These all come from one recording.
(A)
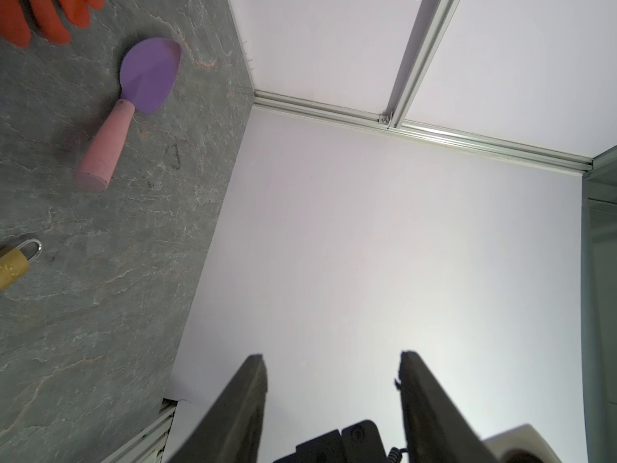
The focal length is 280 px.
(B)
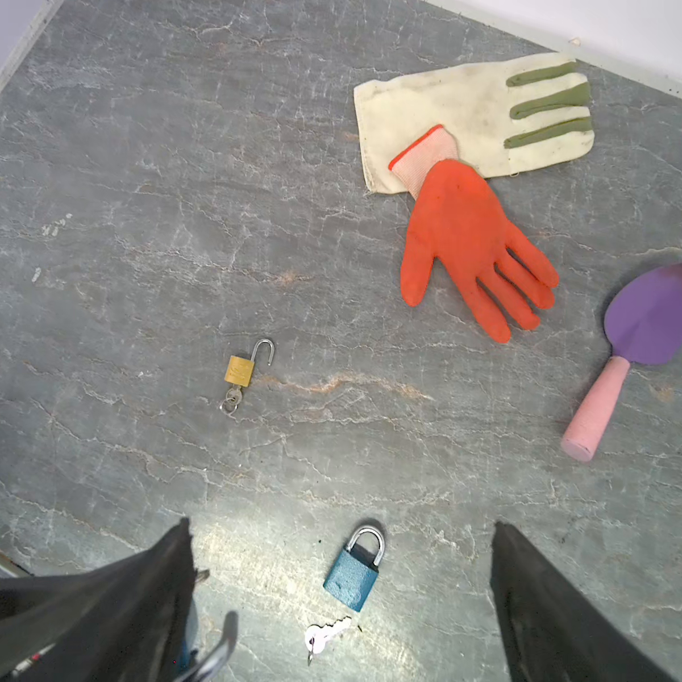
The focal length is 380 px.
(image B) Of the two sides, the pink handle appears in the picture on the right.
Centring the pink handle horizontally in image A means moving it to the right.
